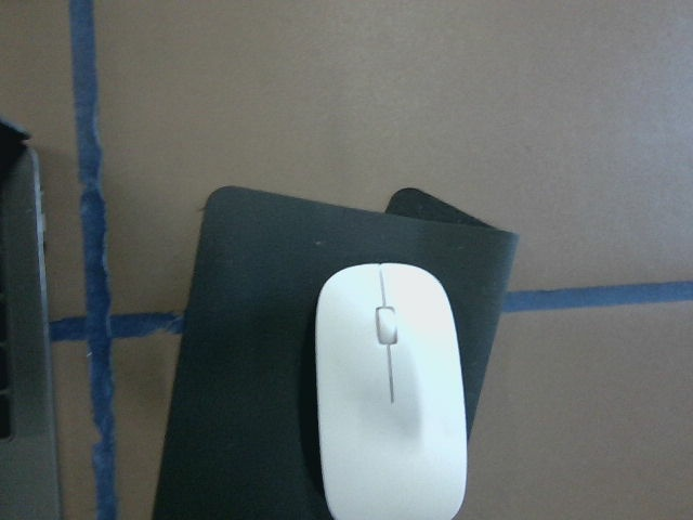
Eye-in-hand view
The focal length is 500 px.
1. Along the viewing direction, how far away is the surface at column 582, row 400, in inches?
about 9.9in
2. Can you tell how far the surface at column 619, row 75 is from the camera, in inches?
about 10.4in
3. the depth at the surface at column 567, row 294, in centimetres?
about 25.3cm
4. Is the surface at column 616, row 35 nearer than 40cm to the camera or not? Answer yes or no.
yes
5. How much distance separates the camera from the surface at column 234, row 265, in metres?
about 0.224m
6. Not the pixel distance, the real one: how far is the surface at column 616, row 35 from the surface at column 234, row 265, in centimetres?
about 23.1cm
